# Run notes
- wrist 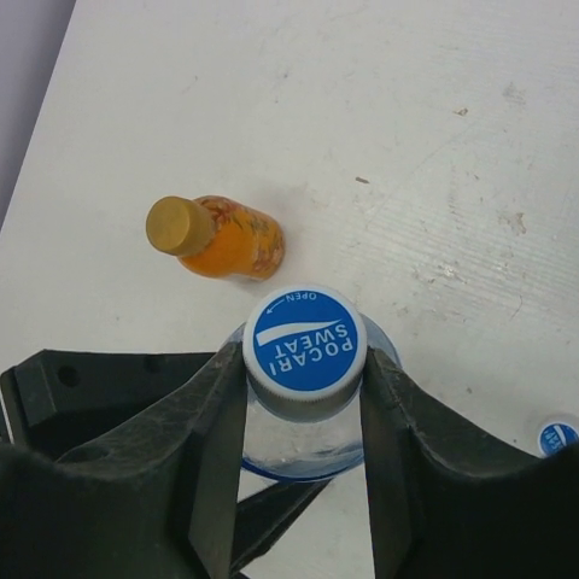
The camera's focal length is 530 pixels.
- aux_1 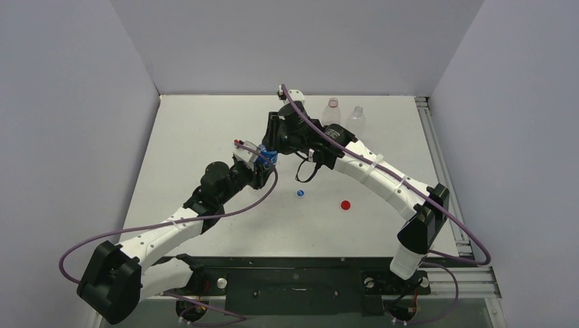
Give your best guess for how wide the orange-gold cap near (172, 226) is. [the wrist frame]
About 4.7 cm

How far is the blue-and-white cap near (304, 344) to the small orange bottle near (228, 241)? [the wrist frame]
About 26.9 cm

